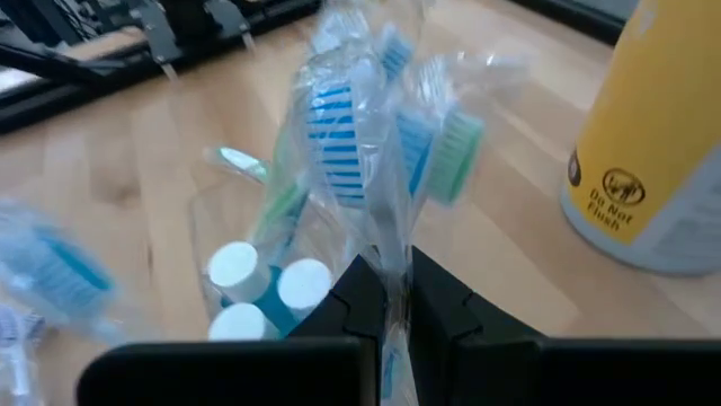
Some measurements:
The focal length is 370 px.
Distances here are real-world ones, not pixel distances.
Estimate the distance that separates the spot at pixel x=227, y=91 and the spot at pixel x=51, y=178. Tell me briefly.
Straight line: 19.6 cm.
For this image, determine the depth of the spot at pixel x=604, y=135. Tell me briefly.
Close to 20.1 cm.
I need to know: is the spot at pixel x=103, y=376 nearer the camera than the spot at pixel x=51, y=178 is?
Yes.
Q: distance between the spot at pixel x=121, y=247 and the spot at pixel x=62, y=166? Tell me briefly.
Just about 15.6 cm.
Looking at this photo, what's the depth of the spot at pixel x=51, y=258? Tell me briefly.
That's 9.6 cm.
